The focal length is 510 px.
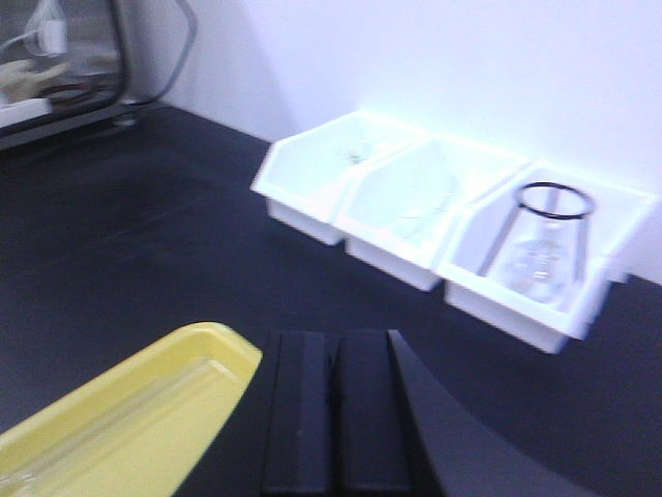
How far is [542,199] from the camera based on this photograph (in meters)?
0.60

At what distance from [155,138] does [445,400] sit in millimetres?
1078

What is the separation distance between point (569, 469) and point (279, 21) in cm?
78.9

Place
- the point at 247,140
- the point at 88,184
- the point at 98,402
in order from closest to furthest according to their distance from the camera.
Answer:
1. the point at 98,402
2. the point at 88,184
3. the point at 247,140

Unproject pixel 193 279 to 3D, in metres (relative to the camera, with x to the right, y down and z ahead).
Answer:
(-0.176, 0.060, 0.657)

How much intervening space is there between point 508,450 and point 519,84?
2.178 ft

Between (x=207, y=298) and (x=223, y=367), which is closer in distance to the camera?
(x=223, y=367)

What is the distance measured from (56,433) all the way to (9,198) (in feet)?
1.78

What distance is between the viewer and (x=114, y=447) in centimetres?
45.1

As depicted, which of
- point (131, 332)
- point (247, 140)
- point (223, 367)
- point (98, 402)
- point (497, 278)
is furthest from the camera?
point (247, 140)

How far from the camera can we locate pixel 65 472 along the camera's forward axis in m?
0.43

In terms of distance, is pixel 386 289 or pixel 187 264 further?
pixel 187 264

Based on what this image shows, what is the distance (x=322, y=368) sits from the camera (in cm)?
9.7

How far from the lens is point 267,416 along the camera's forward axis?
0.275ft

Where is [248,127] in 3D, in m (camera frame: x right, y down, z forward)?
(-0.173, -0.220, 1.075)

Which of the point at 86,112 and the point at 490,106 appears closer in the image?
the point at 490,106

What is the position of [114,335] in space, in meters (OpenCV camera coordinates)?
(-0.239, 0.114, 0.568)

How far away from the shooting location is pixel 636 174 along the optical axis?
609mm

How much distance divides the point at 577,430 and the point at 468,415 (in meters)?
0.45

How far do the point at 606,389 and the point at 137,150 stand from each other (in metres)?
0.88

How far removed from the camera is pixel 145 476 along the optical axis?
16.89 inches

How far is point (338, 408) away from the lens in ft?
0.29

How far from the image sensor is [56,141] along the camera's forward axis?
1.04 metres
